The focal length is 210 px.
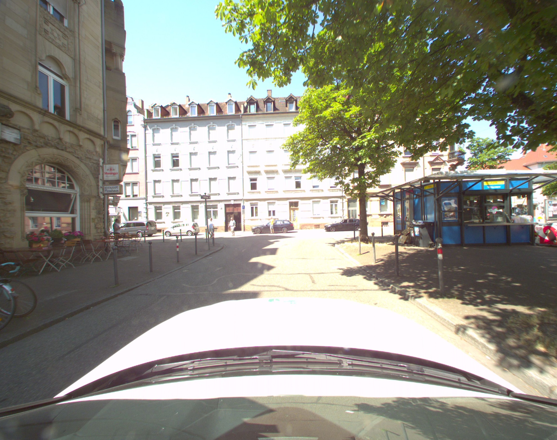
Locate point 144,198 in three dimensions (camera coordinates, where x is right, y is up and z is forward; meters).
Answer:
(-18.97, 2.70, 28.62)

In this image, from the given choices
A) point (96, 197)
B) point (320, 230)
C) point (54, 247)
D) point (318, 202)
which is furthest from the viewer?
point (318, 202)

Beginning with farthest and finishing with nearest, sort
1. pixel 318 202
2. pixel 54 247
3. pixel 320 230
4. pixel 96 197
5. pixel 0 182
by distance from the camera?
pixel 318 202 → pixel 320 230 → pixel 96 197 → pixel 54 247 → pixel 0 182

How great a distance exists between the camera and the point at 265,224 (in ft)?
76.2

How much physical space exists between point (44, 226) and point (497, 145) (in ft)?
51.2

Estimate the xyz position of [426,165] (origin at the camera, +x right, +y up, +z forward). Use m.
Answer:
(18.76, 6.84, 27.05)

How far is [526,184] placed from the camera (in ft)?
27.5

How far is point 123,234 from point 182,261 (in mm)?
5597

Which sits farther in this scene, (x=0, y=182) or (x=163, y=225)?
(x=163, y=225)

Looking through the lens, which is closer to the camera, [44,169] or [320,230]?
[44,169]

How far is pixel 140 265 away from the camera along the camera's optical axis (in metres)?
7.43

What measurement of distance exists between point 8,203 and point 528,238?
18.2 metres

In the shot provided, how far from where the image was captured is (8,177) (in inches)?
248

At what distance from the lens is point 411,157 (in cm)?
619

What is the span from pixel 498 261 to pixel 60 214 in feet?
48.4

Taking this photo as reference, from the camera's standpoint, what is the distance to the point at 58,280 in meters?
5.45

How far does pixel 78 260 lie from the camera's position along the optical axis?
8207 mm

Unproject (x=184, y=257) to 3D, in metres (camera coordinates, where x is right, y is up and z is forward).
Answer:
(-4.30, -1.66, 9.14)

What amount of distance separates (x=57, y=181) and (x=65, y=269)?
3593mm

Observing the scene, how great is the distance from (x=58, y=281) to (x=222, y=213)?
23.1m

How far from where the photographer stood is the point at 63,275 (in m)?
6.03

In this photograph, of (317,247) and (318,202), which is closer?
(317,247)

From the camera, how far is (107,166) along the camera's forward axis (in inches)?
361
